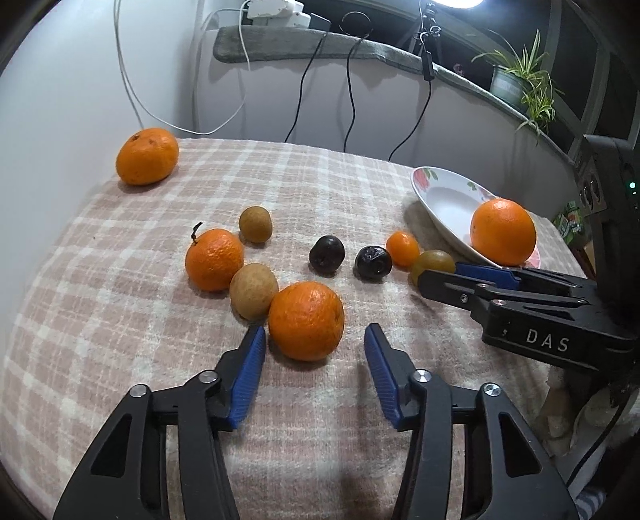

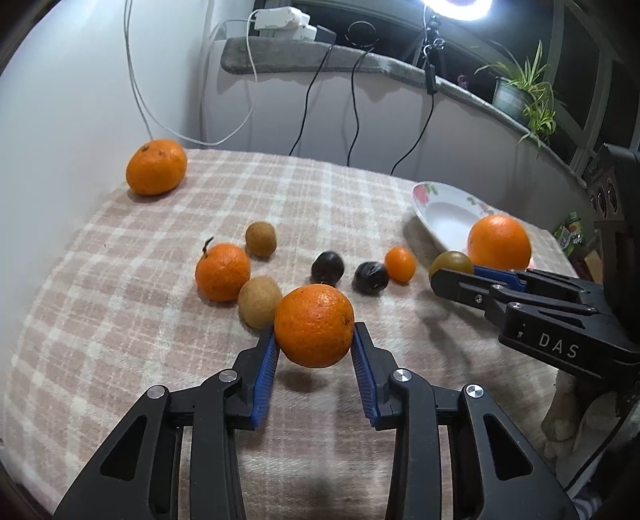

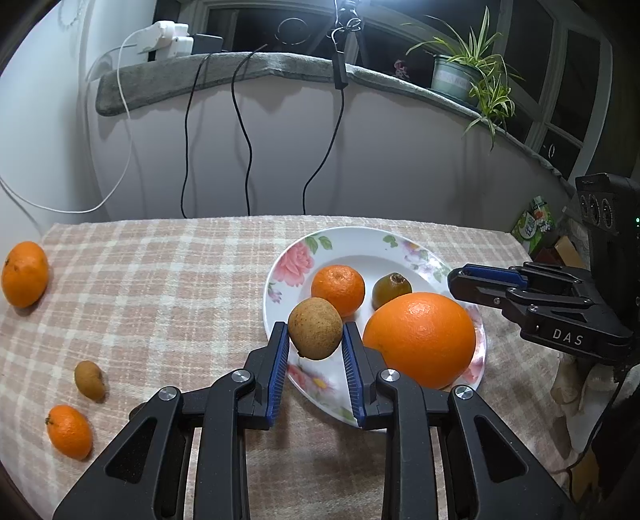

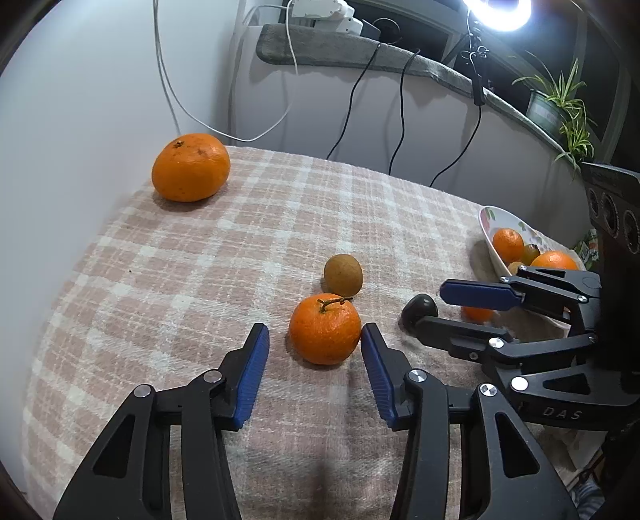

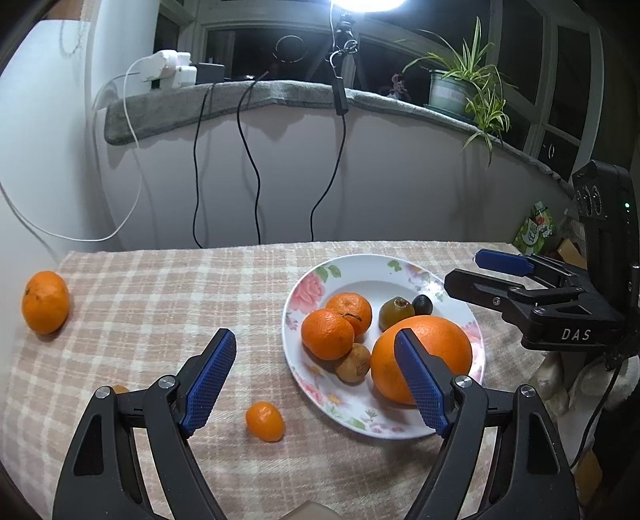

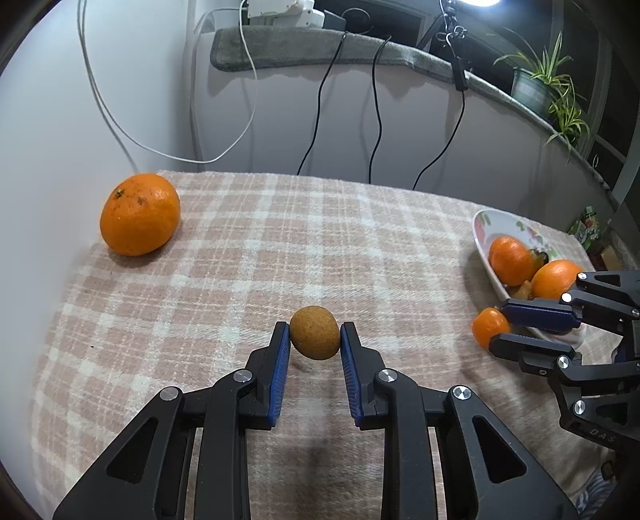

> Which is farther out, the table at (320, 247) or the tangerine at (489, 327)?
The table.
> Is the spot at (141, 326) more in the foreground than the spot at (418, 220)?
Yep.
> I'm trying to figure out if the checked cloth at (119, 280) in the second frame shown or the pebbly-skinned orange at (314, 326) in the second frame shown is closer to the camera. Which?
The pebbly-skinned orange.
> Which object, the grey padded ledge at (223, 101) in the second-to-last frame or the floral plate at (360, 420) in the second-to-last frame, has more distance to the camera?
The grey padded ledge.
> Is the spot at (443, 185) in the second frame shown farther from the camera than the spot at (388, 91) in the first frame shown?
Nope.
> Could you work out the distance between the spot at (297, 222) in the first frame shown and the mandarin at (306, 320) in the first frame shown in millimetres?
110 millimeters.
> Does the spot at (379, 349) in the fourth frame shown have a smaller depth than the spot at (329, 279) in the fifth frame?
Yep.
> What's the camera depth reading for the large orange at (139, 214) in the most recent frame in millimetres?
136 millimeters.
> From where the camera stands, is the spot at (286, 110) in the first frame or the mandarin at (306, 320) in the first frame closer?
The mandarin at (306, 320) in the first frame.
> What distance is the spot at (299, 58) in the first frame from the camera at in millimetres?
332 millimeters.
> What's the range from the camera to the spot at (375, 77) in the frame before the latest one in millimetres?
858 millimeters.
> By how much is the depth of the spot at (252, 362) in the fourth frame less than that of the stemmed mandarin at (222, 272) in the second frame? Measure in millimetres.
46 millimeters.
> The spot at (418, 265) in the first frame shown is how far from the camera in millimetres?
163 millimeters.
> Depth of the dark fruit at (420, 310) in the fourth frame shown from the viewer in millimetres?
139 millimeters.
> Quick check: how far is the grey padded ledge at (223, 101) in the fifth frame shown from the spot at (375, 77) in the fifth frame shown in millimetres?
926 millimeters.
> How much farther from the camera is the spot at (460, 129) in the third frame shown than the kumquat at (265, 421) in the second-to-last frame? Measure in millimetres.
261 millimeters.
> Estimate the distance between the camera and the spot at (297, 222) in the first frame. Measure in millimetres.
196 millimeters.
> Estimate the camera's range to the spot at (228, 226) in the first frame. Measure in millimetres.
179 millimeters.
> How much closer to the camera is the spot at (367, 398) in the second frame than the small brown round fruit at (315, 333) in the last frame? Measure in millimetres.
30 millimeters.
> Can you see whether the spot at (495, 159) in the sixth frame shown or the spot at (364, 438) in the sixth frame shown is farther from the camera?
The spot at (495, 159) in the sixth frame shown.
